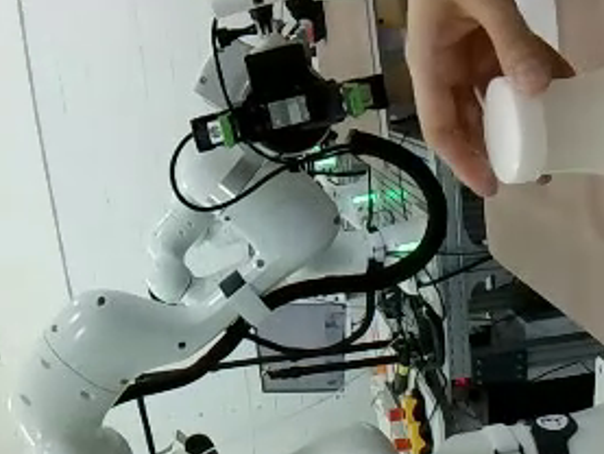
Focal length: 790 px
depth order pixel (541, 239) vs pixel (86, 263) - farther - Pixel (86, 263).
distance from camera to pixel (162, 75) - 4.43 m.
pixel (310, 114) depth - 0.62 m.
pixel (55, 90) camera distance - 4.36 m.
Distance (pixel (147, 84), pixel (310, 114)) - 3.98 m.
lens-to-pixel (147, 84) distance - 4.43 m.
pixel (105, 372) camera range - 0.78 m.
